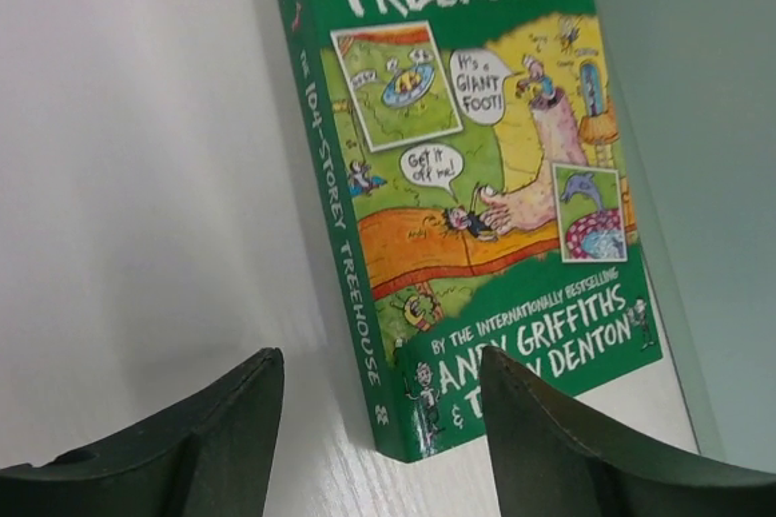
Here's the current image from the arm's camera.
Along the gripper's pointing direction, the green book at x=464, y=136 lies ahead of the fingertips by 3 inches.
Laterally, the green book lies away from the gripper tips by 1 inch to the right.
